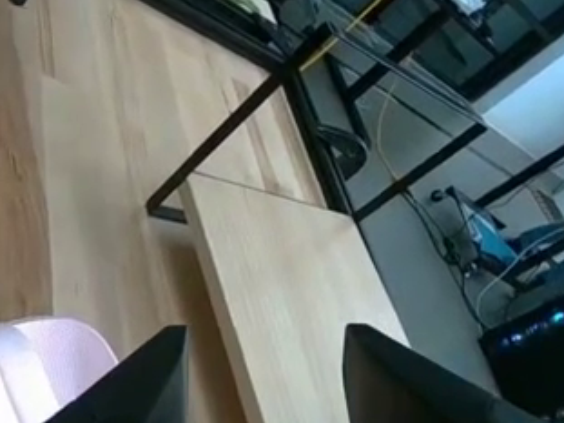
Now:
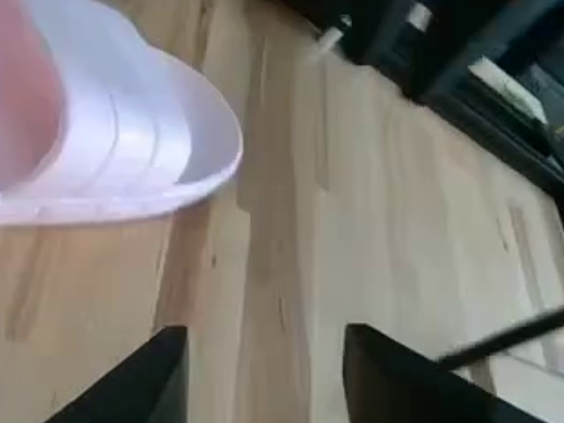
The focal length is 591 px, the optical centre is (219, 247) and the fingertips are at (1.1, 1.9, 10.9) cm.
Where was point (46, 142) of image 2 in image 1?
out of view
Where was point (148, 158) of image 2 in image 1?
out of view
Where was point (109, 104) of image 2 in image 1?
out of view
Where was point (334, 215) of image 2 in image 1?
[63, 96]
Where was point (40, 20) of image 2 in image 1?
out of view
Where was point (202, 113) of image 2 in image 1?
out of view
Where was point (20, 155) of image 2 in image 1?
out of view
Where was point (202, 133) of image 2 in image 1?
out of view
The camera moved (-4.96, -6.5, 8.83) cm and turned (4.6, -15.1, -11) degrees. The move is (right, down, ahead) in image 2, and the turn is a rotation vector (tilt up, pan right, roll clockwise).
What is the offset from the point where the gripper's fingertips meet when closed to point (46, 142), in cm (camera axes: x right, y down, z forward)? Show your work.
Same point in image 1: out of view, so can't triangulate
Depth by eye ≈ 20.3 cm
Right of the camera = (x - centre x) × depth / focal length = (46 - 219) × 20.3 / 591 = -5.9 cm
Down from the camera = (y - centre y) × depth / focal length = (142 - 247) × 20.3 / 591 = -3.6 cm
Offset = (right, down, depth) - fingertips = (-5.9, -3.6, 20.3) - (1.1, 1.9, 10.9) = (-7.0, -5.5, 9.4) cm
If I closed now, would that point be between the fingertips? no
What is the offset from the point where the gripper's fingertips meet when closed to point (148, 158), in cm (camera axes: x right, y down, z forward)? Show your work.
Same point in image 1: out of view, so can't triangulate
Depth by eye ≈ 22.9 cm
Right of the camera = (x - centre x) × depth / focal length = (148 - 219) × 22.9 / 591 = -2.8 cm
Down from the camera = (y - centre y) × depth / focal length = (158 - 247) × 22.9 / 591 = -3.4 cm
Offset = (right, down, depth) - fingertips = (-2.8, -3.4, 22.9) - (1.1, 1.9, 10.9) = (-3.9, -5.3, 12.0) cm
If I closed now, would that point be between the fingertips? no
